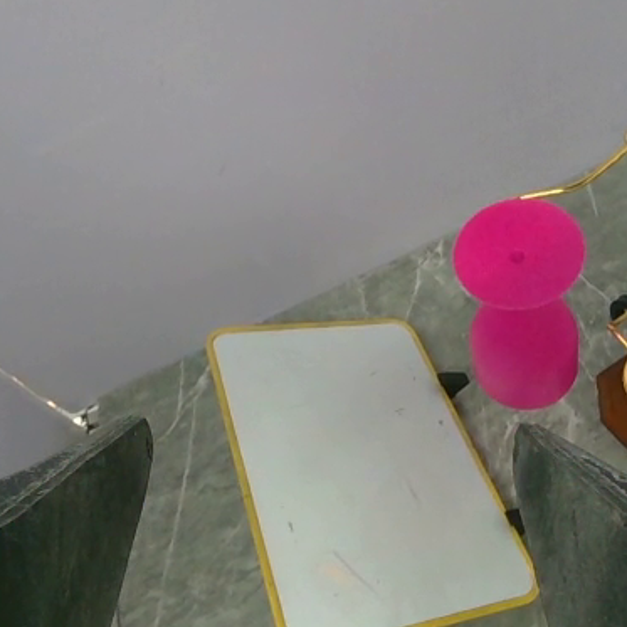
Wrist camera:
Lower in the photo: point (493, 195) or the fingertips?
The fingertips are lower in the photo.
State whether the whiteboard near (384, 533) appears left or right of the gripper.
I'd say right.
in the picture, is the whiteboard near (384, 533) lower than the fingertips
Yes.
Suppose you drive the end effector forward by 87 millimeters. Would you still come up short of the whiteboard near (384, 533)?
yes
